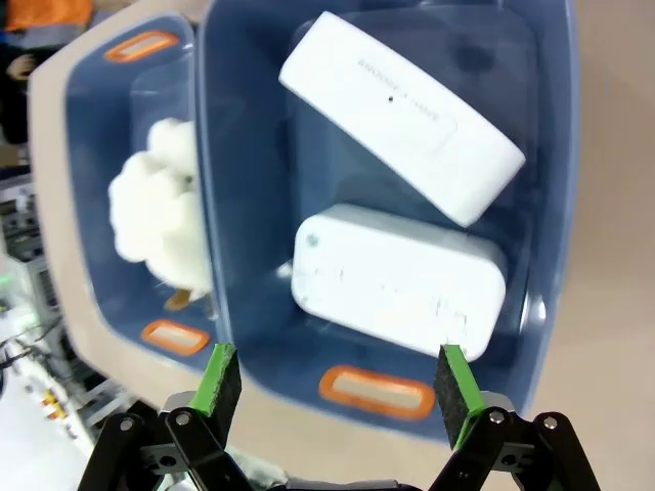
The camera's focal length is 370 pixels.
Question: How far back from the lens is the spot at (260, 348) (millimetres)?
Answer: It's 273 mm away.

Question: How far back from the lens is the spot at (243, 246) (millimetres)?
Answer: It's 246 mm away.

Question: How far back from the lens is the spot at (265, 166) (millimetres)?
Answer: It's 256 mm away.

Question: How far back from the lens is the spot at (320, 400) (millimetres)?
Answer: It's 238 mm away.

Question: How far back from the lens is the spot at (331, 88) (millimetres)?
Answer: It's 184 mm away.

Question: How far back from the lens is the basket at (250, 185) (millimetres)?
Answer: It's 245 mm away.

